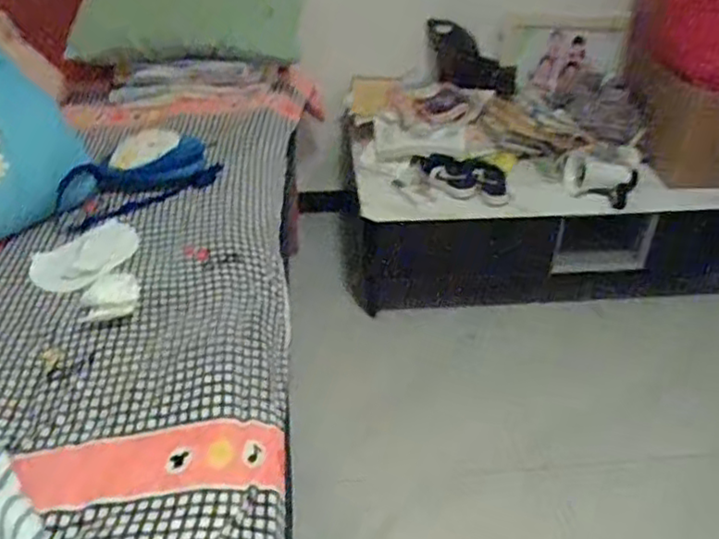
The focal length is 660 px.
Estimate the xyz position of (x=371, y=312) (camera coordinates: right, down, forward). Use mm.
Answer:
(42, 148, 2260)

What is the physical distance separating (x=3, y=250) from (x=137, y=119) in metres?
0.632

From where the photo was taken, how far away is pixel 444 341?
2.330m

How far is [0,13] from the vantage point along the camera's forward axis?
75.83 inches

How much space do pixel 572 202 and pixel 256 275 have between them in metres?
1.122

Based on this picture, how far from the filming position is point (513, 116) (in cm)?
223.0

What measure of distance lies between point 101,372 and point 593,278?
1.697 metres

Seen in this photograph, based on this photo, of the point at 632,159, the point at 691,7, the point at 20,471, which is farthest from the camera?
the point at 632,159

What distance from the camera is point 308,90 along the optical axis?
2.101 meters

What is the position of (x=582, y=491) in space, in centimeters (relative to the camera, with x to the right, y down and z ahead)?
(61.0, 60.7, 179.4)

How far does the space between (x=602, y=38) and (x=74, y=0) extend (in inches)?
69.55

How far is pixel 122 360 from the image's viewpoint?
1108 millimetres

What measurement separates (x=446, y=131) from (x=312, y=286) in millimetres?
724

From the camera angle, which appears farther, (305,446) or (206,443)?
(305,446)

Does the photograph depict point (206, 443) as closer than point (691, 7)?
Yes

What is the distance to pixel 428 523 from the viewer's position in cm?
160.6

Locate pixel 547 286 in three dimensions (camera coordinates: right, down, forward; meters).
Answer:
(0.638, 0.057, 2.239)

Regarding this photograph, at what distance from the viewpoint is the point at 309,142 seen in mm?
2301

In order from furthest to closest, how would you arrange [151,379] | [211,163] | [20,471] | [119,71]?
[119,71]
[211,163]
[151,379]
[20,471]

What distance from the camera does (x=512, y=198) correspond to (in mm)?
1994

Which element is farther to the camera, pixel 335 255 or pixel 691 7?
pixel 335 255

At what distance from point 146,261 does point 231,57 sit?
761 millimetres

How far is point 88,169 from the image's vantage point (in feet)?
4.960
